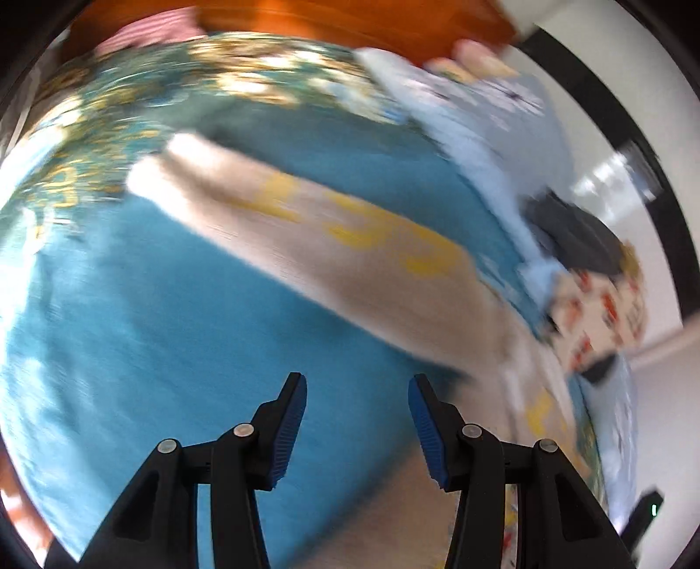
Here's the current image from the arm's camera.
Operator: What is the Euclidean distance between point 193,436 and the dark garment at 573,237?
Robot: 52.0 cm
Operator: Which of these two is further from the camera: the dark garment at 573,237, the blue blanket at 153,328?
Robot: the dark garment
Operator: Tell me: point 257,103 or point 450,388, which is nearer the camera?
Robot: point 450,388
Operator: What's the straight distance from point 410,315 over to the blue blanket at 153,328?
Robot: 16.7 cm
Operator: What's the 3D distance point 386,186 to point 257,103?
Robot: 19.0 cm
Operator: Tell me the distance between point 393,323 and point 450,388.
Robot: 6.8 cm
